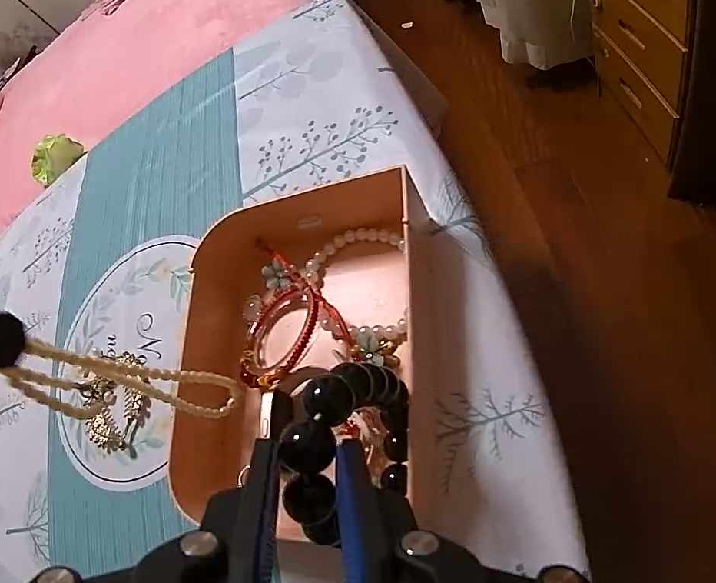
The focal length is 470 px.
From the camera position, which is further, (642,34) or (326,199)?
(642,34)

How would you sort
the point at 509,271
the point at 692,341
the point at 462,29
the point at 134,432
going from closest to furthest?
1. the point at 134,432
2. the point at 692,341
3. the point at 509,271
4. the point at 462,29

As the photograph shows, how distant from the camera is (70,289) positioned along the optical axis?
40.0 cm

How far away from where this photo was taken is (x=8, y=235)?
1.801ft

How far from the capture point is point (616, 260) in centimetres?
85.4

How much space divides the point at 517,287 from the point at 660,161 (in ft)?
1.585

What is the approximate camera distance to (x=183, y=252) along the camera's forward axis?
345mm

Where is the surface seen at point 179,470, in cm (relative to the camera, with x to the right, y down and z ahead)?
(-9.1, 9.1, 21.6)

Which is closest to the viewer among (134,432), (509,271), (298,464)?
(298,464)

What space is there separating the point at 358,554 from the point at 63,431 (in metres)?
0.357

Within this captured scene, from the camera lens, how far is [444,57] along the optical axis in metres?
1.268

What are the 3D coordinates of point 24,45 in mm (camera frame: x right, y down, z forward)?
(-2035, -1636, 2123)

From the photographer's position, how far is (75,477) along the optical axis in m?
0.298

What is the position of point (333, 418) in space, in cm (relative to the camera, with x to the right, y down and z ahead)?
(-0.6, 3.4, 12.3)

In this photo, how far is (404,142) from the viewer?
300 mm

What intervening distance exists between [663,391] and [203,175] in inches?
32.27

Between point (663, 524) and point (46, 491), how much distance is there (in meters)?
0.893

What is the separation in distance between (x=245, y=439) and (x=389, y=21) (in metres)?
1.591

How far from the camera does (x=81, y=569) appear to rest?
0.855 ft

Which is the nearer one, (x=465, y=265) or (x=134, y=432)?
(x=465, y=265)

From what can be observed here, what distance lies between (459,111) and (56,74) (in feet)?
4.440

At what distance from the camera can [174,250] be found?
13.84 inches

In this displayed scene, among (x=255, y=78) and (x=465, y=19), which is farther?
(x=465, y=19)
